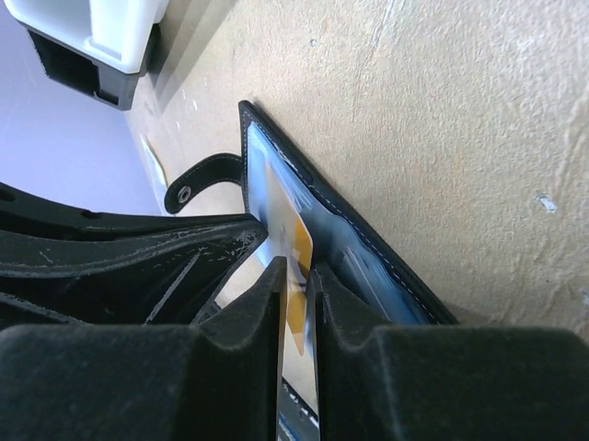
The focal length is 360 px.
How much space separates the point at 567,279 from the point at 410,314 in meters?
0.04

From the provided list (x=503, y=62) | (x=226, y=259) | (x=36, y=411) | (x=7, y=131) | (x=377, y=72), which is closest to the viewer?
(x=36, y=411)

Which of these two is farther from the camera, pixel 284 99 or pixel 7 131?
pixel 7 131

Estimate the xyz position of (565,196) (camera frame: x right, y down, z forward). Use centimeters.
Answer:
(4.8, -0.5, 6.4)

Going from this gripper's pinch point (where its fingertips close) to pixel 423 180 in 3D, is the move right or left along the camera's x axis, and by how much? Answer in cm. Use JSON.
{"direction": "right", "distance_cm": 3.3}

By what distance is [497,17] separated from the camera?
2.49 inches

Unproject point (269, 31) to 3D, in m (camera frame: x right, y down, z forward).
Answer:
(-0.011, -0.070, 0.130)

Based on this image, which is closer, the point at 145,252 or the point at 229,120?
the point at 145,252

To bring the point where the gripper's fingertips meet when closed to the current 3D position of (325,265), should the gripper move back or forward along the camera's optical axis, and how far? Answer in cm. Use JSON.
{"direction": "back", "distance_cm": 1.9}

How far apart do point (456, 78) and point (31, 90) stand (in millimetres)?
746

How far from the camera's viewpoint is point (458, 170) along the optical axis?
0.08 metres

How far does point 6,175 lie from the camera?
0.60m

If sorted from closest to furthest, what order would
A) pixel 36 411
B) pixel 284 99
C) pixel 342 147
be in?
1. pixel 36 411
2. pixel 342 147
3. pixel 284 99

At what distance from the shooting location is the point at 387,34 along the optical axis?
8.5 cm

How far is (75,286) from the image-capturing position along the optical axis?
14.3 cm

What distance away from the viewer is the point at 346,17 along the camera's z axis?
9.4 centimetres

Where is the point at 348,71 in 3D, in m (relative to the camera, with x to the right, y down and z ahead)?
(0.013, -0.043, 0.101)

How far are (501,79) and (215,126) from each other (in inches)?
7.12

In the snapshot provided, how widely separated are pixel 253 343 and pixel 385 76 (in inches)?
2.78

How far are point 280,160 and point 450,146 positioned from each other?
7.7cm

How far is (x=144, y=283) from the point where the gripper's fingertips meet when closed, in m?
0.07

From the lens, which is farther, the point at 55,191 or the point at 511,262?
the point at 55,191

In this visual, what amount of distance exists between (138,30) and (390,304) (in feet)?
0.56

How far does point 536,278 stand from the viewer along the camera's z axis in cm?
7.5

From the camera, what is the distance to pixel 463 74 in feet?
0.24

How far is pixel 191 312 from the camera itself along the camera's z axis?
7.22 inches

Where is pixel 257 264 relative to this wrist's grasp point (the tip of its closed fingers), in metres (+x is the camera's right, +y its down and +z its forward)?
(-0.030, 0.012, 0.106)
